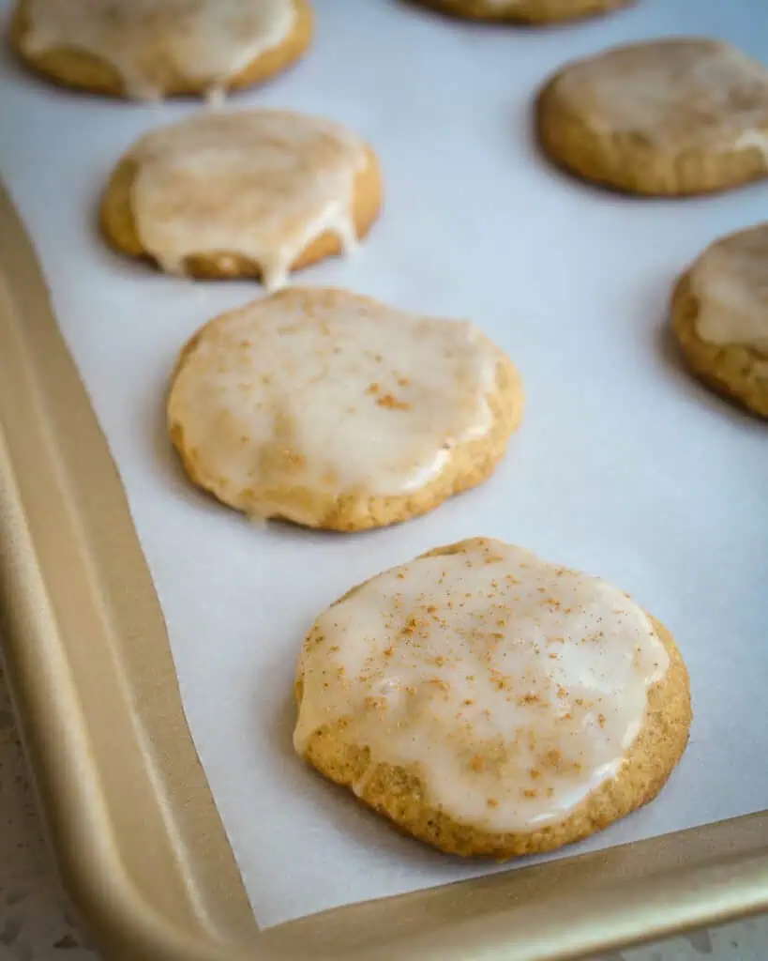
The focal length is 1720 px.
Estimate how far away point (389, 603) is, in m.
0.312
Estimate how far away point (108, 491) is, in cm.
34.3
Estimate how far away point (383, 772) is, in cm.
29.0
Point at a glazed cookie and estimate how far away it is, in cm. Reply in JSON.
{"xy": [492, 699], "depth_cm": 29.4}
